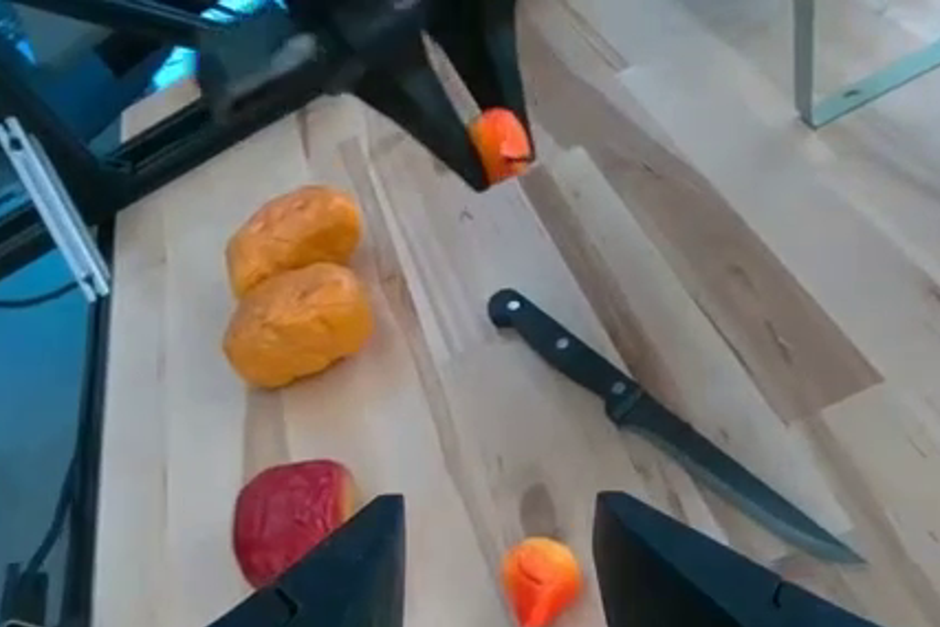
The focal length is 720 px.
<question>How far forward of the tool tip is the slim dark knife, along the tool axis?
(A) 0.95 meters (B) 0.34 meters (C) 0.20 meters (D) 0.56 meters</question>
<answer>(C)</answer>
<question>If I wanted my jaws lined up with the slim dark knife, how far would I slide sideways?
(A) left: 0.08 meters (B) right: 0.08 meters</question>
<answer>(B)</answer>
